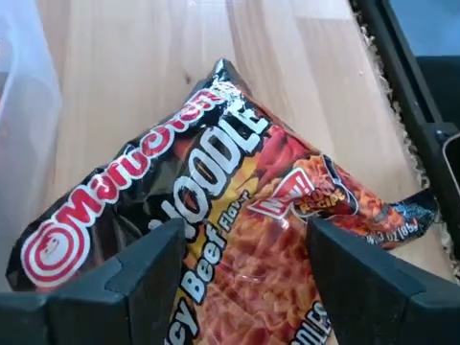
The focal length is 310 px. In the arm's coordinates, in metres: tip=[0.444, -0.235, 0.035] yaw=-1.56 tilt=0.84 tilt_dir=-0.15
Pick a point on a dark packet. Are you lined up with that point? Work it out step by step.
Dark packet: pixel (221, 192)
Spot straight below the gripper: (243, 230)
Gap right in the image ≈ -0.008 m
Gap up in the image ≈ 0.012 m
Image right, in the arm's axes = (cos(yaw), sin(yaw)) = (cos(-1.56), sin(-1.56)) = (0.011, -1.000)
Image up, in the arm's axes = (-sin(yaw), cos(yaw)) = (1.000, 0.011)
Move = gap right × image right + gap up × image up = -0.008 × (0.011, -1.000) + 0.012 × (1.000, 0.011) = (0.012, 0.008) m
Goal = tip + move = (0.444, -0.235) + (0.012, 0.008) = (0.456, -0.227) m
Distance to move = √(0.012² + 0.008²) = 0.014 m
Lined up (within 0.02 m)? 0.014 < 0.02, so yes
